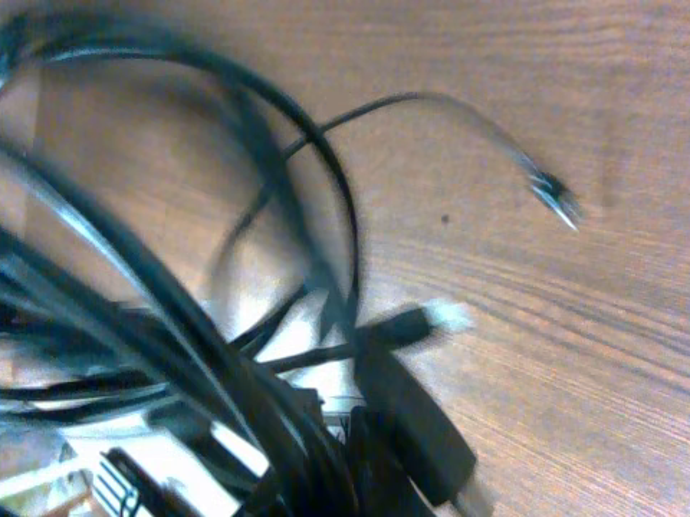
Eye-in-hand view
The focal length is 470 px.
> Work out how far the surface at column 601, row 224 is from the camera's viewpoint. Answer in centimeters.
I'd say 26 centimeters.
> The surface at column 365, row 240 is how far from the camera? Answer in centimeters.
Looks like 36 centimeters.
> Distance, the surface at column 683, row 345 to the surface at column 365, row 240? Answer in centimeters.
My estimate is 21 centimeters.
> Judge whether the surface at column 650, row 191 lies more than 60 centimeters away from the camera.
no
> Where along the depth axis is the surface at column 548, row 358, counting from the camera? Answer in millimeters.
Close to 281 millimeters.
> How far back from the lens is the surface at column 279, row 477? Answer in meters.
Maybe 0.06 meters.
